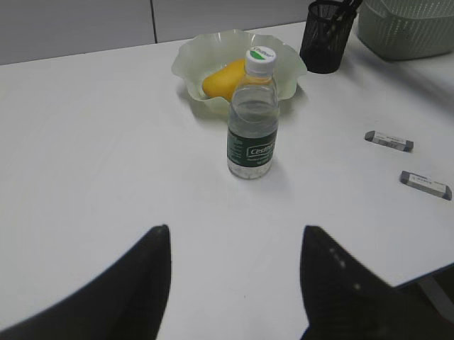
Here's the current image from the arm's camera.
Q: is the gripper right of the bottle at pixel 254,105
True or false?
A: false
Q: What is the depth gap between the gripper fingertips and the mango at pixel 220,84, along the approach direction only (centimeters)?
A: 44
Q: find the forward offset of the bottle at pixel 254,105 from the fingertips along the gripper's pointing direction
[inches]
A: 11
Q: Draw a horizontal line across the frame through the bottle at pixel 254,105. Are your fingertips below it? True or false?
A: true
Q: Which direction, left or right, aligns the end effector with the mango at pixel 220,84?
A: left
